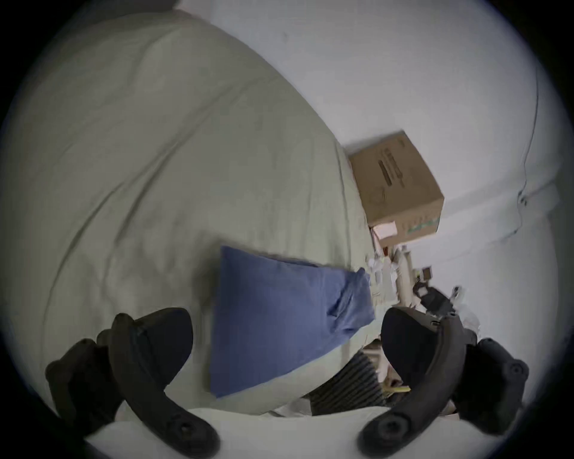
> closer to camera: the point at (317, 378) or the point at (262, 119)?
the point at (317, 378)
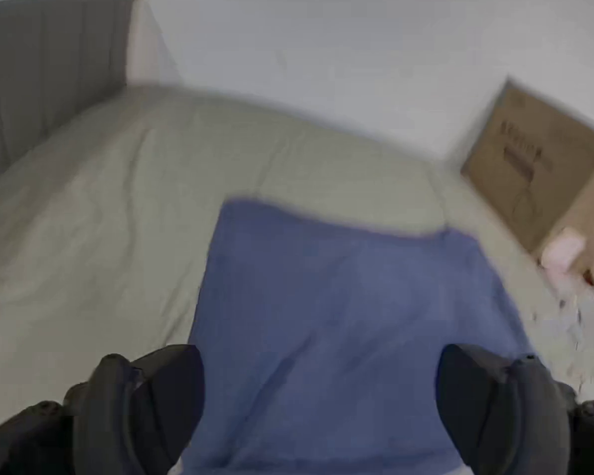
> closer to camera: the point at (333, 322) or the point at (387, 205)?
the point at (333, 322)
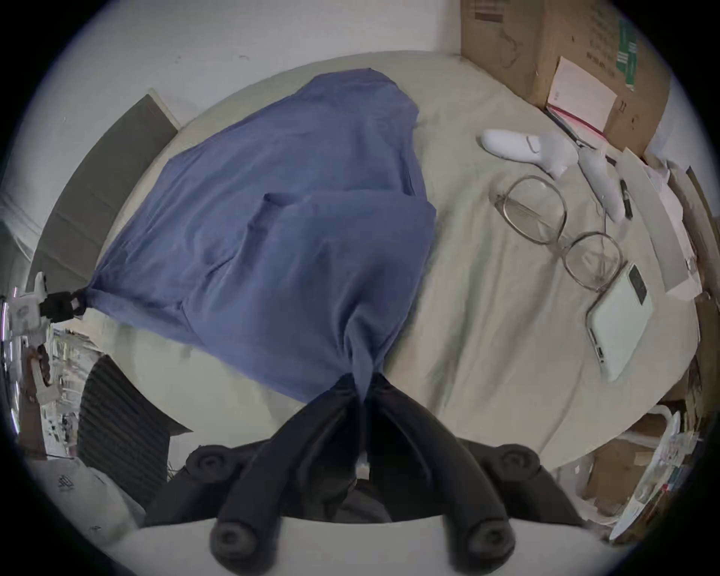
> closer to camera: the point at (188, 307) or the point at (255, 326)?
the point at (255, 326)
